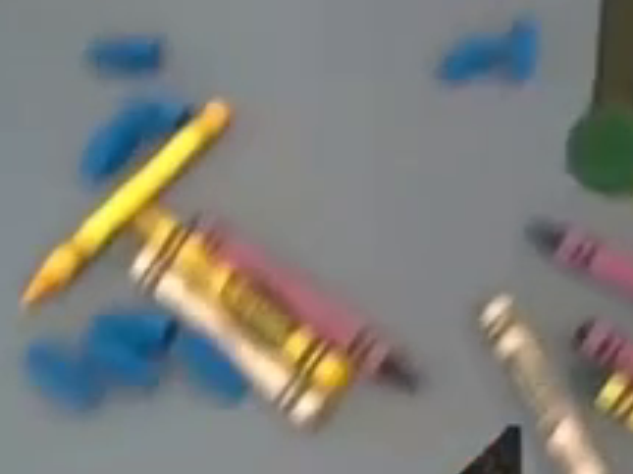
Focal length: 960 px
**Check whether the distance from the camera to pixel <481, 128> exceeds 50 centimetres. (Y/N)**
N

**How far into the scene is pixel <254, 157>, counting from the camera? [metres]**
0.340

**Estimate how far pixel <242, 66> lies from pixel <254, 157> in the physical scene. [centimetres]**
4.3

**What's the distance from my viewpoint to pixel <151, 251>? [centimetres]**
31.6

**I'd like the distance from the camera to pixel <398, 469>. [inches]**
10.7

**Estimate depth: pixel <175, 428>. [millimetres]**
285

